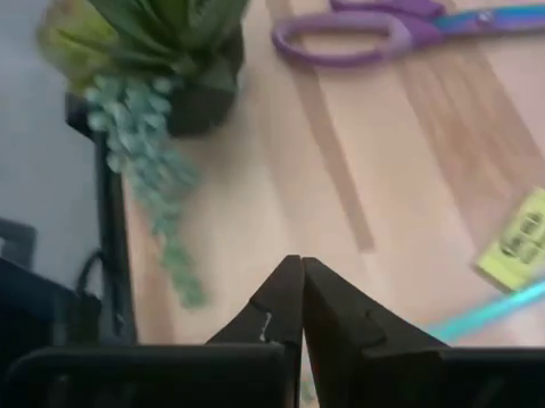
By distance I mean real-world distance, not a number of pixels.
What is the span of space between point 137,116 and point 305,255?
11.1cm

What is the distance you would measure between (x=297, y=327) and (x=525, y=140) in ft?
0.592

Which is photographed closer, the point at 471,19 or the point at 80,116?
the point at 471,19

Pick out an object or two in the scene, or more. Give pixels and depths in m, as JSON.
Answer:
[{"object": "teal pen", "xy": [538, 289], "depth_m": 0.164}, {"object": "purple-handled scissors", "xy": [402, 28], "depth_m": 0.212}, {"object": "small green plant", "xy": [164, 57], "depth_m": 0.167}]

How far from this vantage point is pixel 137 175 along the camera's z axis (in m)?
0.208

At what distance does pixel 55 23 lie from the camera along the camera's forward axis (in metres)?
0.192

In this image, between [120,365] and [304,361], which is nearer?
[120,365]

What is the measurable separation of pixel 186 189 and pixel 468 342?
17.1cm

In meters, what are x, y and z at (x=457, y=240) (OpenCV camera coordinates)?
(0.090, 0.018, 0.180)

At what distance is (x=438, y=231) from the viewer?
183mm

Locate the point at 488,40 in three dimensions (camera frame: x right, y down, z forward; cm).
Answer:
(12.1, -9.2, 20.7)

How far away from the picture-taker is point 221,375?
35mm

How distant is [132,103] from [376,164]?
0.426 ft

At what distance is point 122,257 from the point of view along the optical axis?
0.229 meters

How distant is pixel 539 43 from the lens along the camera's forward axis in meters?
0.199

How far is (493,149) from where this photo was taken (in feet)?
0.618

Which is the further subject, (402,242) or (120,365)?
(402,242)

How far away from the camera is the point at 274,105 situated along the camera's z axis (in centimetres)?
23.2
